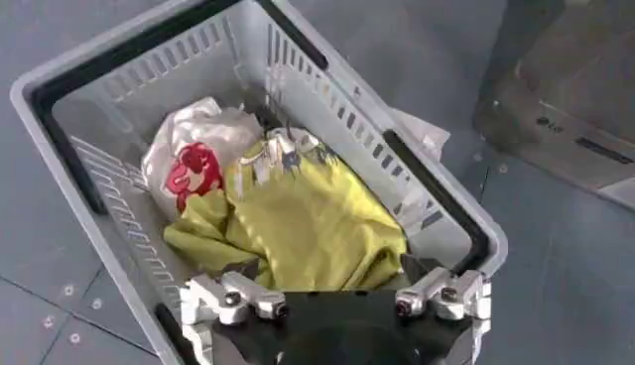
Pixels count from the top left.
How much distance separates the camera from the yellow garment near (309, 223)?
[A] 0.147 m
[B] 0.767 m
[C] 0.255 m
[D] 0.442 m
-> D
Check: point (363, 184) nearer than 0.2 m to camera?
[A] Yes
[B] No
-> B
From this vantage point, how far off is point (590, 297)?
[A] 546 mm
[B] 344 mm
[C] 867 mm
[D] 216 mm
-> A
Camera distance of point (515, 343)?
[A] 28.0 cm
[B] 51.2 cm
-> B
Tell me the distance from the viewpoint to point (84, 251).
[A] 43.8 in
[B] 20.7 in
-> B
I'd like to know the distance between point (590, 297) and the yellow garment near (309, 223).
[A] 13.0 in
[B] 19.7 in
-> B
